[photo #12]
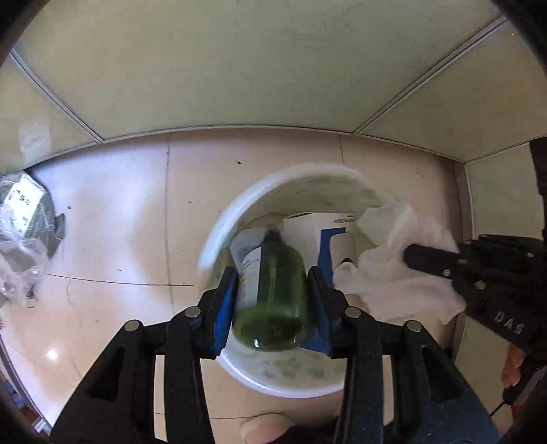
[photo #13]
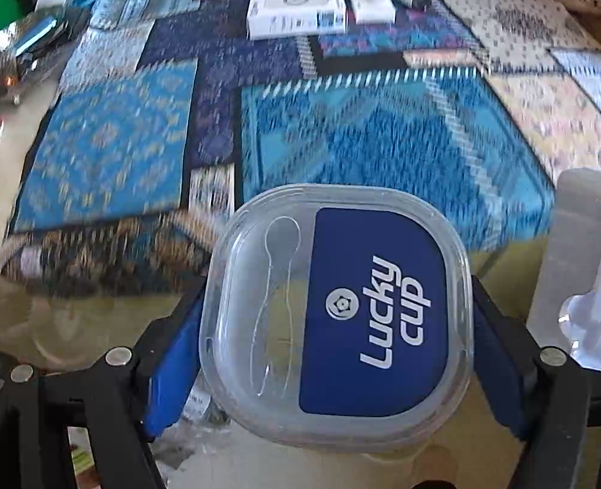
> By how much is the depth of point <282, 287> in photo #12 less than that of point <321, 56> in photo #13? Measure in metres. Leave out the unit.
0.261
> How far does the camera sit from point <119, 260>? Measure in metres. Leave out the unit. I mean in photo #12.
0.215
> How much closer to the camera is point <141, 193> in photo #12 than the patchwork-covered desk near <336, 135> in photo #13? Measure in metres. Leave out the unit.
0.069
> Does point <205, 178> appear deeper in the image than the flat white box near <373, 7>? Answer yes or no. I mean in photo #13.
no
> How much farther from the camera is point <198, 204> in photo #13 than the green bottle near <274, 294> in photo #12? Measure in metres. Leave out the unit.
0.185
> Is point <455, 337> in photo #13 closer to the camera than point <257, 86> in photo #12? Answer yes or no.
yes
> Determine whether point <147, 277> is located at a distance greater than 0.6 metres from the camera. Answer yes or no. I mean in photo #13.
no
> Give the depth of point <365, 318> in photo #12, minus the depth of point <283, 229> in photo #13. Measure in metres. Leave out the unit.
-0.041
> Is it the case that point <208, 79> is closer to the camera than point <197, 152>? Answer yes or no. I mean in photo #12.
yes
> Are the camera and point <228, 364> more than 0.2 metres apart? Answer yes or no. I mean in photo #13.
no
